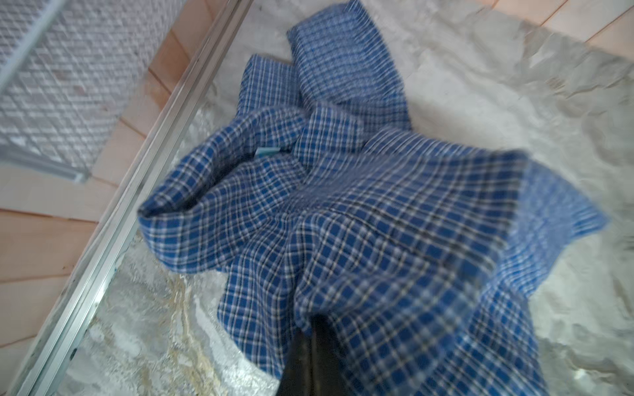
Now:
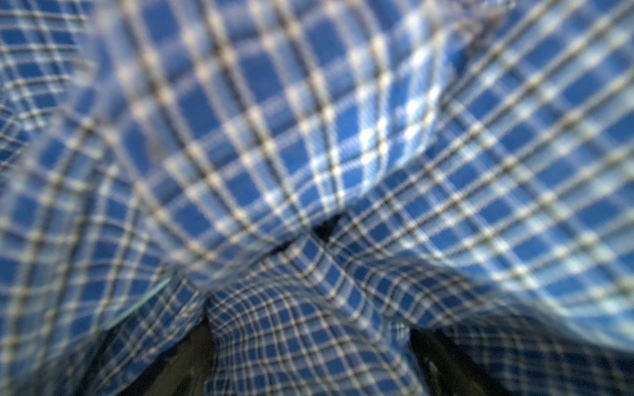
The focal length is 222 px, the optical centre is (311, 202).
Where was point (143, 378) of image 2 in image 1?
moved
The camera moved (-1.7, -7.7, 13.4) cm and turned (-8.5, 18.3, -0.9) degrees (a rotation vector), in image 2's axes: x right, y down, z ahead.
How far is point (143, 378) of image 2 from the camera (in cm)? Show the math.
Match in image 1: it moved, so can't triangulate
Estimated depth ~ 6.4 cm
